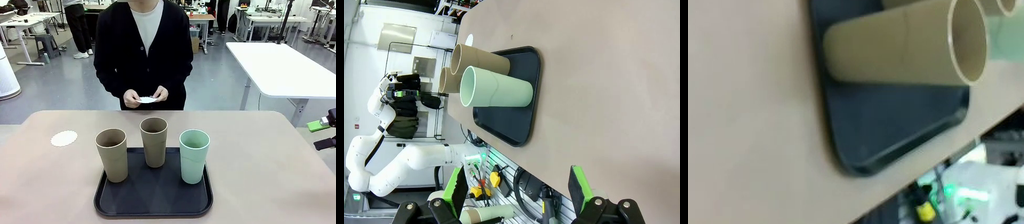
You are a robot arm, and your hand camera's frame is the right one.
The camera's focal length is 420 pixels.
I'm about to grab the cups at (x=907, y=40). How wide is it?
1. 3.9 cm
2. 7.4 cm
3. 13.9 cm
2. 7.4 cm
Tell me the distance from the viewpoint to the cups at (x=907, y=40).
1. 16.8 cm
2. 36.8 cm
2. 36.8 cm
